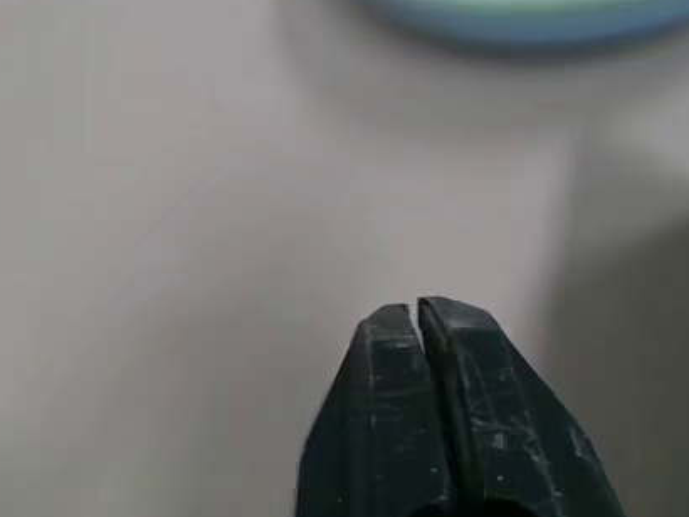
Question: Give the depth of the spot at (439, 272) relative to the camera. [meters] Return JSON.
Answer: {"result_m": 0.186}

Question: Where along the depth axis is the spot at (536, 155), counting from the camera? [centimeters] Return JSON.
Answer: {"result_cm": 19.3}

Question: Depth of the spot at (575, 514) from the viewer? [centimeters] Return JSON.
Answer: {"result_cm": 6.0}

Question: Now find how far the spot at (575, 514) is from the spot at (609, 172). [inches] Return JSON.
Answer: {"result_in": 5.6}

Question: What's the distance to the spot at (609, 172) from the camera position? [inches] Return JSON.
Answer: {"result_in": 7.2}

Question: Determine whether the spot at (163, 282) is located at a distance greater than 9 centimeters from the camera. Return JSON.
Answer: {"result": true}

